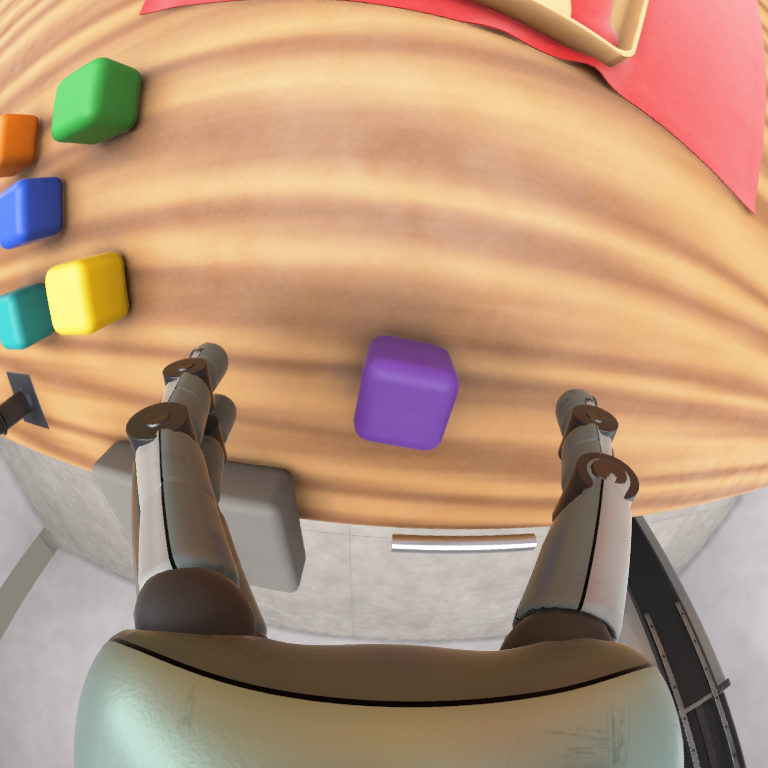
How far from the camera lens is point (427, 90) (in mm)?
111

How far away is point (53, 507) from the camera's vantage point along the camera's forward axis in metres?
1.63

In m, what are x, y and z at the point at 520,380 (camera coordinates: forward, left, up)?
(0.174, -0.074, 0.002)

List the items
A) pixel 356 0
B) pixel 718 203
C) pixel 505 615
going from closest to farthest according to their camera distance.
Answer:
1. pixel 356 0
2. pixel 718 203
3. pixel 505 615

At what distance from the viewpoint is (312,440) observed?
19.6 centimetres

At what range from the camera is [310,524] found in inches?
52.92

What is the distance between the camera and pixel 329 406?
0.18 meters

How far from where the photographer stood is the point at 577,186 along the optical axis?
126 millimetres

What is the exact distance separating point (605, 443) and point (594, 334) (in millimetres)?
93

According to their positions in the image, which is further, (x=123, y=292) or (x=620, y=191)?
(x=123, y=292)

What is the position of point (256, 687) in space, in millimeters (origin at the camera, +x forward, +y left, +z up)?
(22, 12, -30)

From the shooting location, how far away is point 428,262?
0.488 ft

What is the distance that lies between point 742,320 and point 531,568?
5.762ft

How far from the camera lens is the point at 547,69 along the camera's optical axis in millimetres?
99

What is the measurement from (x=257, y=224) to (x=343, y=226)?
1.66 inches

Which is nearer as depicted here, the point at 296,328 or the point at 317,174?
the point at 317,174

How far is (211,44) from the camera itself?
9.4 cm

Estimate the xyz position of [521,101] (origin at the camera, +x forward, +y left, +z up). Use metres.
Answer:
(0.109, -0.064, 0.131)

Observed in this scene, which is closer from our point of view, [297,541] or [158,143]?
[158,143]

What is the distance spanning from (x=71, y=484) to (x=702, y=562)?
4.45 meters

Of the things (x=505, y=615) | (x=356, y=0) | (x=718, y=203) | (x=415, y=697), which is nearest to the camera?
(x=415, y=697)

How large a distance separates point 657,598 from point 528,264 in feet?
2.04

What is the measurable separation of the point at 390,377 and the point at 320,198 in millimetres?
88
